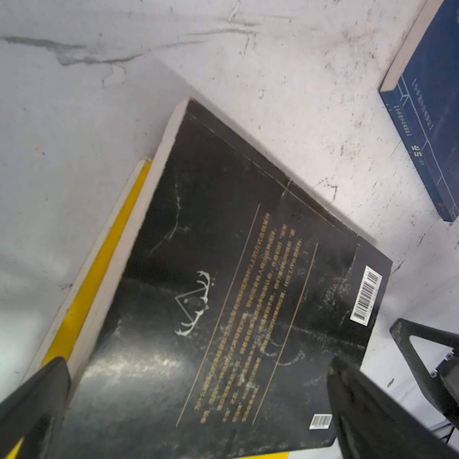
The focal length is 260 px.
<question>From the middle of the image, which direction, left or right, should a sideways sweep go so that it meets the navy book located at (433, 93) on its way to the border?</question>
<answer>right</answer>
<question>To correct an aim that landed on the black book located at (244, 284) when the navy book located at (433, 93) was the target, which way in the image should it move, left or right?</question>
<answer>right</answer>
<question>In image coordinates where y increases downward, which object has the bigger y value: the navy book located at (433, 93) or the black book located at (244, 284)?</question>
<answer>the black book</answer>
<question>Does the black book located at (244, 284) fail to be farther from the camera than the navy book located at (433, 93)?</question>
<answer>yes</answer>
